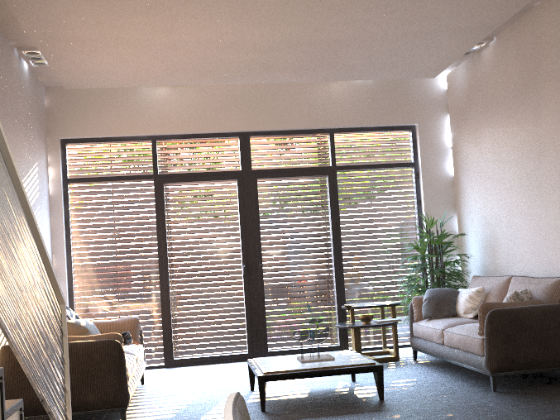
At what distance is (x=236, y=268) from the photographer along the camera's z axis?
30.7 feet

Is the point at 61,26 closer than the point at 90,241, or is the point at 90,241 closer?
the point at 61,26

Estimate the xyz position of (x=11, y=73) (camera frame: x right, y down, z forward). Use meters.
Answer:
(-2.66, -1.35, 7.37)

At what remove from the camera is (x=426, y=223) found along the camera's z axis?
8.82 m

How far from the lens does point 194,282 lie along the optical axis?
927cm

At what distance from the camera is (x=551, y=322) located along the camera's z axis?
6.08 meters

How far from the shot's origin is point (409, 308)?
8225 millimetres

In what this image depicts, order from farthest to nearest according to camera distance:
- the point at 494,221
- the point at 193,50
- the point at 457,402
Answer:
the point at 494,221
the point at 193,50
the point at 457,402

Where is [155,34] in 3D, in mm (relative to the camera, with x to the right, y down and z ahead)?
(-1167, -1654, 6974)

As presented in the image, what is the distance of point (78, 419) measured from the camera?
6103mm

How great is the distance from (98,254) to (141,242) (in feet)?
1.81

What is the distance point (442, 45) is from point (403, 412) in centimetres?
420

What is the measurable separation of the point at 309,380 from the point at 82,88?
15.1ft

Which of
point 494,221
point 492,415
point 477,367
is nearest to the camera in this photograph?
point 492,415

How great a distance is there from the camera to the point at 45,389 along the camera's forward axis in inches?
132

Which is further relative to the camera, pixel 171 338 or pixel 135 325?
pixel 171 338

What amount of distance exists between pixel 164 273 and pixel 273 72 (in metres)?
2.81

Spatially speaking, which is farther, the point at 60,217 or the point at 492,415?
the point at 60,217

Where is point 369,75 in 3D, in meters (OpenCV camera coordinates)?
(1.10, -1.65, 9.00)

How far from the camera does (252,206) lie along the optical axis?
30.7 feet

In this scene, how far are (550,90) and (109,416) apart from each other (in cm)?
502

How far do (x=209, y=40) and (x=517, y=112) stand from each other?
3.29 m

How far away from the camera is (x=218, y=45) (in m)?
7.42
